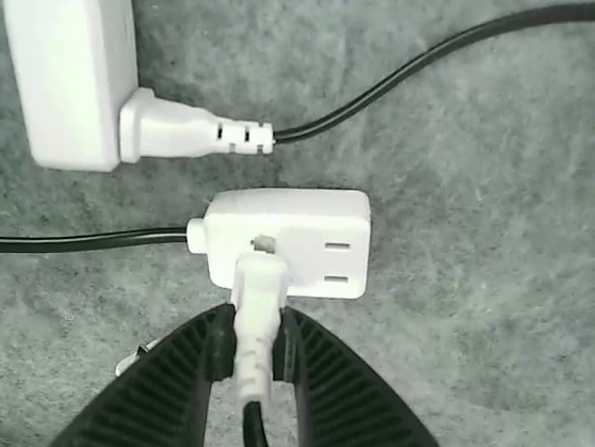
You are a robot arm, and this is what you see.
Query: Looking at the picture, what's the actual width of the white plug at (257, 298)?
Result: About 1.1cm
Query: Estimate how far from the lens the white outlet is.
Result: About 13.9cm
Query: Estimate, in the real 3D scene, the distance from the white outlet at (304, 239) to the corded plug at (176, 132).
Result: About 4.6cm
